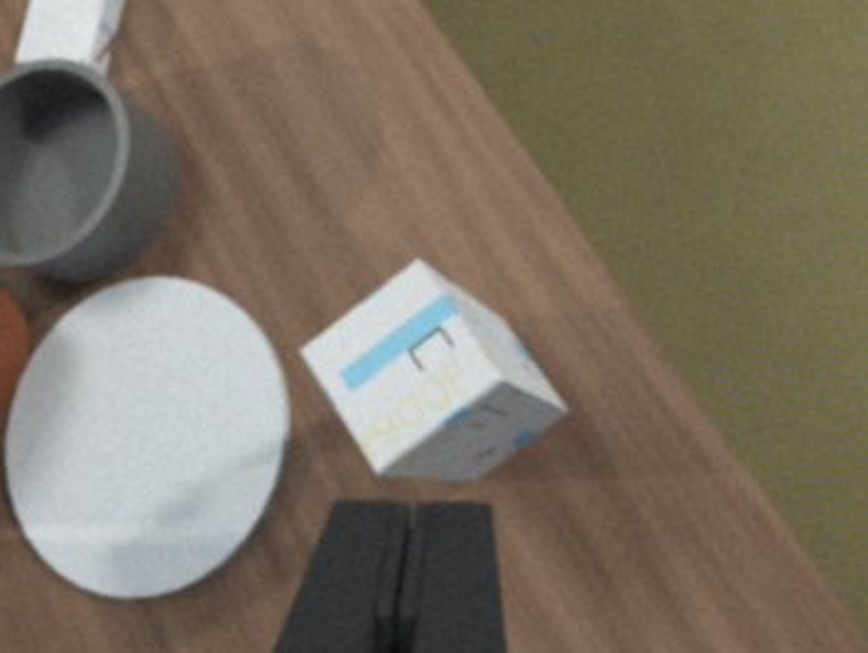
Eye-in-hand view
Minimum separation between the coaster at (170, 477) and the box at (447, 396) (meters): 0.039 metres
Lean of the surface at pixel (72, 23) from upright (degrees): 90 deg
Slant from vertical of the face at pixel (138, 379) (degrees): 90 deg
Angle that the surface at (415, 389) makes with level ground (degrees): 0 deg
